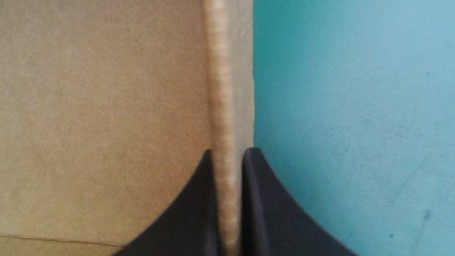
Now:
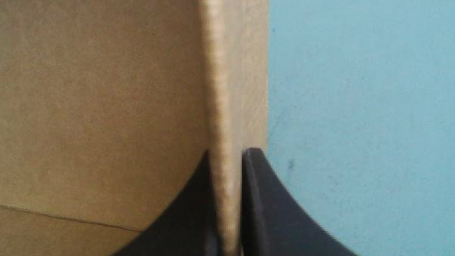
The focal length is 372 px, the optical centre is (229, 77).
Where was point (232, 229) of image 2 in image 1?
moved
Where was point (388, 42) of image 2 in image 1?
out of view
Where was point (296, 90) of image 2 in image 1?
[443, 136]
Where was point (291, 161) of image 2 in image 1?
[428, 208]
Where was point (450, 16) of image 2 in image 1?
out of view
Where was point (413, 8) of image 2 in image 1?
out of view
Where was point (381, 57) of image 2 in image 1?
out of view
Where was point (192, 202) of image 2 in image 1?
on the gripper
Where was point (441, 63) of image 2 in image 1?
out of view
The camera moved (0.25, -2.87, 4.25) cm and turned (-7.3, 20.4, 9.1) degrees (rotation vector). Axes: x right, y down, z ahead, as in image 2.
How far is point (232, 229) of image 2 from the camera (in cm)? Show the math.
In image 1: it moved, so can't triangulate
Depth by eye ~ 9.0 cm
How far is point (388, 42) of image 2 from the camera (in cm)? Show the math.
In image 1: out of view, so can't triangulate
Depth by eye ~ 40.5 cm
